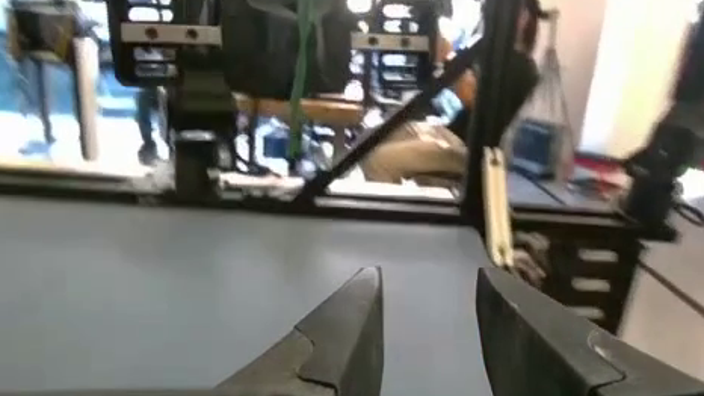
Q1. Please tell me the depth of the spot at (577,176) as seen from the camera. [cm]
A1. approximately 400.8 centimetres

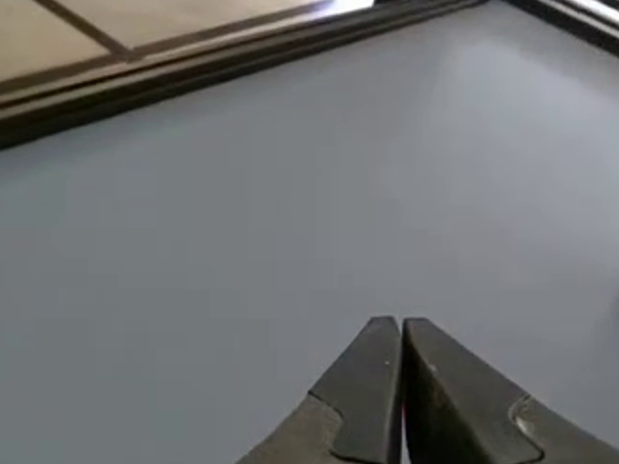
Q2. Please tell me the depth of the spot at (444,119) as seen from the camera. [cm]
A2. approximately 46.7 centimetres

